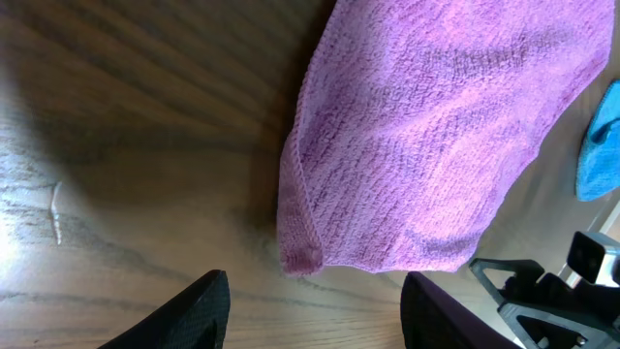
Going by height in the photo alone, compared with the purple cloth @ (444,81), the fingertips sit lower.
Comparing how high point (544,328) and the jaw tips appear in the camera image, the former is lower.
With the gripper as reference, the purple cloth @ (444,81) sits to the right.
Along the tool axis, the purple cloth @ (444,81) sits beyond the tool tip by 10.9 centimeters.
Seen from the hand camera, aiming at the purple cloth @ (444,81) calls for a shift up.
